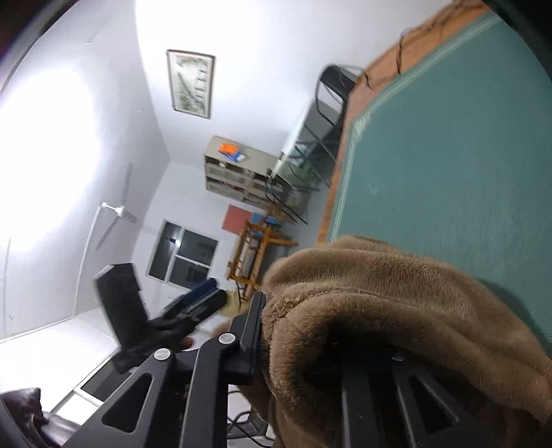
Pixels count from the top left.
How far into the scene is the surface at x=215, y=155, counting from the camera? No need to be exact.
2.9 m
the depth at the surface at x=333, y=111? No need to be exact.
1.9 m
Please determine whether the surface at x=170, y=102 is closer to the camera than the surface at x=252, y=176. (Y/N)
Y
What's the camera's distance to the surface at x=328, y=173? No need to be exact.
2.5 m
Can you tell how far the surface at x=234, y=156 is from the camera? No need to be exact.
2.9 m
What is the true 3D distance from the surface at x=252, y=176 to the surface at x=234, y=156? No need to be exact.
0.5 m
